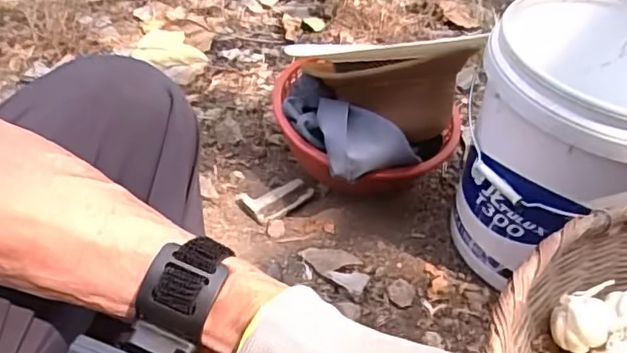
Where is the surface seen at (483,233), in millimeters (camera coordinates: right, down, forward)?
(258, 85, 861)

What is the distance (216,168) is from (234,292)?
0.78 m

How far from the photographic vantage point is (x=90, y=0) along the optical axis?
52.45 inches

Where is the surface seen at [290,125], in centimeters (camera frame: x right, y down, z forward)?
(-3.8, -8.5, 93.4)

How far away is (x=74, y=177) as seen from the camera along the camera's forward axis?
30.7 centimetres

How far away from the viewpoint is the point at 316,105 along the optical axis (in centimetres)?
94.8

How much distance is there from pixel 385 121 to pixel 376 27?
594 millimetres

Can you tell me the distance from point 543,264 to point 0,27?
1263mm

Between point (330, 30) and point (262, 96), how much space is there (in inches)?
12.08

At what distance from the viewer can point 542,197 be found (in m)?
0.73

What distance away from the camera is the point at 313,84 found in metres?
0.96

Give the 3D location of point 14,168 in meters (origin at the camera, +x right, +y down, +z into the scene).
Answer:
(-0.158, -0.004, 0.299)

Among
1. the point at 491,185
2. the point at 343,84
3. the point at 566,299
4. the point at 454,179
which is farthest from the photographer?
the point at 454,179

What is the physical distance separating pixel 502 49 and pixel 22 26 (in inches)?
41.05

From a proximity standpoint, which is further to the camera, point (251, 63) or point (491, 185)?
point (251, 63)

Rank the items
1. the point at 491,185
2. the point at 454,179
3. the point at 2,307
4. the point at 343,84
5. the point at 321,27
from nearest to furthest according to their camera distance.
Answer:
the point at 2,307, the point at 491,185, the point at 343,84, the point at 454,179, the point at 321,27

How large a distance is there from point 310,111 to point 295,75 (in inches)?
6.15

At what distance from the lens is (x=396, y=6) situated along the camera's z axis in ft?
5.05

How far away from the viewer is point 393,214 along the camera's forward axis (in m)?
0.98

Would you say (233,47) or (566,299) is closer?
(566,299)

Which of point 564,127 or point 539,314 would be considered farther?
point 564,127

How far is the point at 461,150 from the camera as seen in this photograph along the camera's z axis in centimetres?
111.7

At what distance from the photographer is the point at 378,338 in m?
0.27
